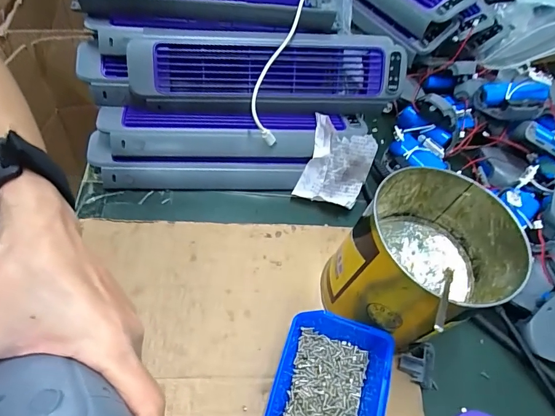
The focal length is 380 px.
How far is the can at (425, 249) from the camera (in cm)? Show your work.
Endpoints: (499, 198), (395, 349)
Actual span ≈ 16.1 cm
Apparent span = √((499 - 395)² + (349 - 198)²) = 183 px
Depth = focal length × actual span / apparent span = 380 × 16.1 / 183 = 33.4 cm
